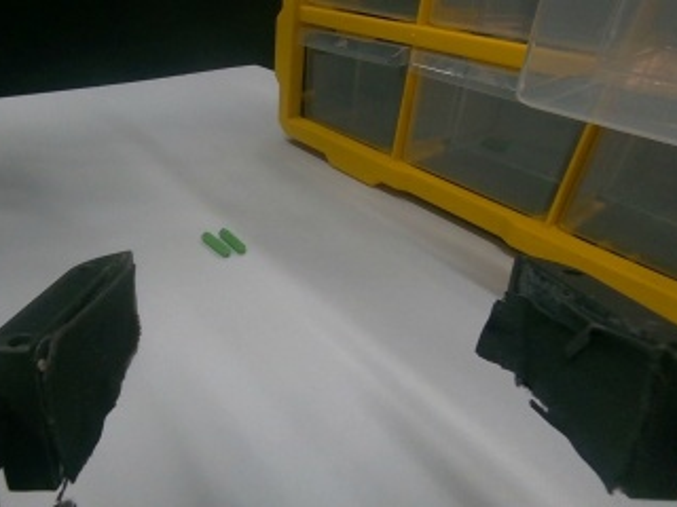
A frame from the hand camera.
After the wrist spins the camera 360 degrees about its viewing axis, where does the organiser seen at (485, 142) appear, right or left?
Right
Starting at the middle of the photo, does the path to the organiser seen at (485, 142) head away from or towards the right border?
Towards
